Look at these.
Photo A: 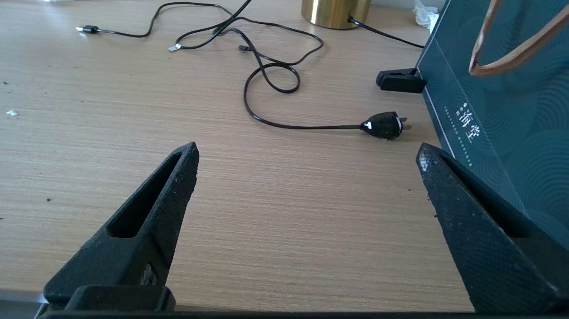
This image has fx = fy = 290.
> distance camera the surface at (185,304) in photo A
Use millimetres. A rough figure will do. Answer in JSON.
{"estimate_mm": 213}
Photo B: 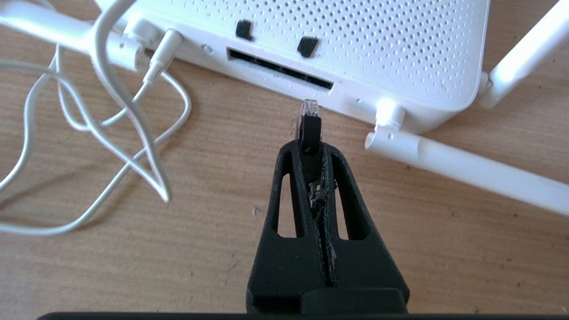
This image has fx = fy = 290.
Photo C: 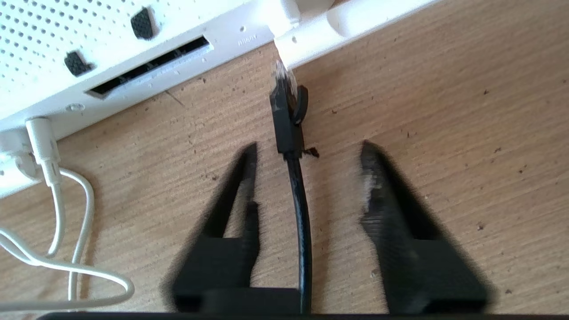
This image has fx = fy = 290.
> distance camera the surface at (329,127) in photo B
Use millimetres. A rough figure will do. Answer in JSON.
{"estimate_mm": 159}
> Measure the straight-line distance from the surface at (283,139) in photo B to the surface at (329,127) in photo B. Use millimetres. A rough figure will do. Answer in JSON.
{"estimate_mm": 27}
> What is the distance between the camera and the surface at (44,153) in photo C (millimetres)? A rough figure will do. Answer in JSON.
{"estimate_mm": 120}
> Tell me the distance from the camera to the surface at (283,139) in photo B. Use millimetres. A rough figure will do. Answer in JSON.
{"estimate_mm": 154}
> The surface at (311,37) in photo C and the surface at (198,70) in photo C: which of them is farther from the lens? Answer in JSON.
{"estimate": "surface at (198,70) in photo C"}
